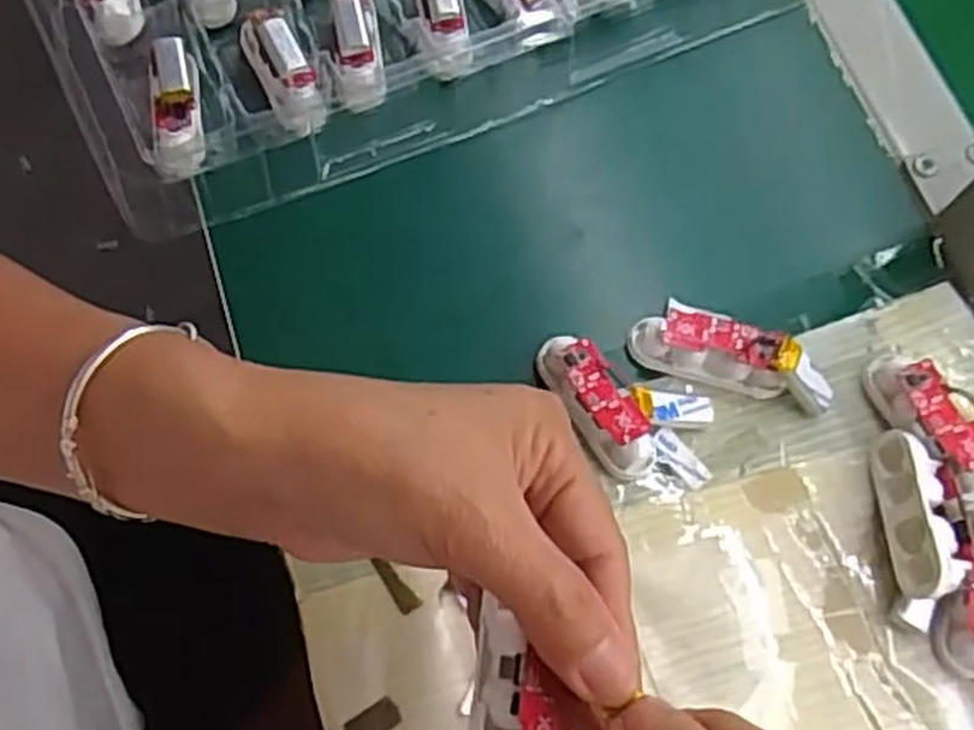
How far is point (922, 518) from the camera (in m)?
0.333
